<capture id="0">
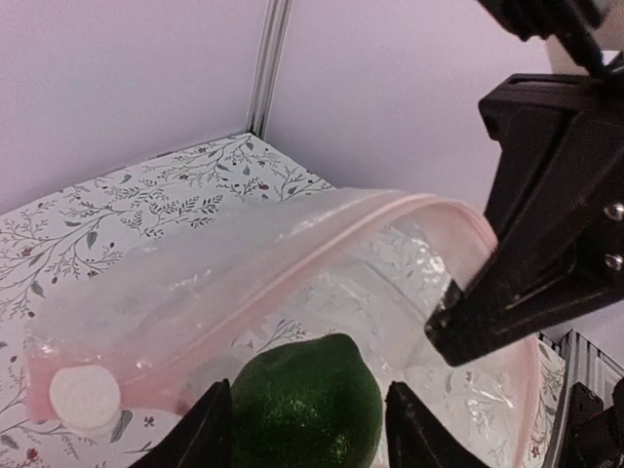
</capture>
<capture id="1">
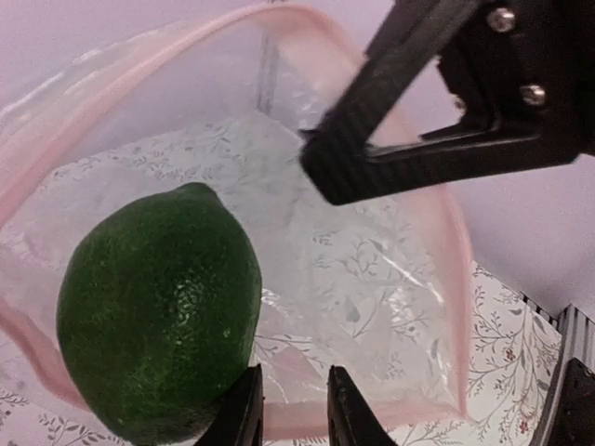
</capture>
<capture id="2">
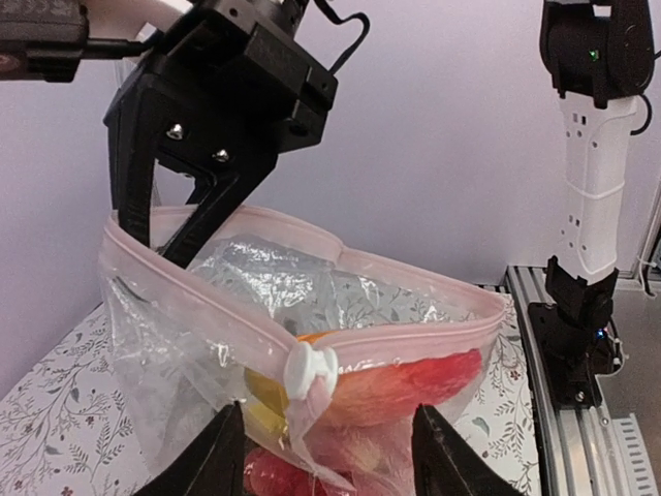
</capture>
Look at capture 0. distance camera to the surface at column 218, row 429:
7.7 centimetres.
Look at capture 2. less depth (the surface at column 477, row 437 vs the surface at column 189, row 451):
The surface at column 189, row 451.
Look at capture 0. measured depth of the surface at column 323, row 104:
57.8 centimetres.
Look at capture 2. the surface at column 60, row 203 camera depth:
48.5 centimetres.
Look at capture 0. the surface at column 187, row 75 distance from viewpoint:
49.0 centimetres.
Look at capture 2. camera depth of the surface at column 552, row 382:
34.5 centimetres.
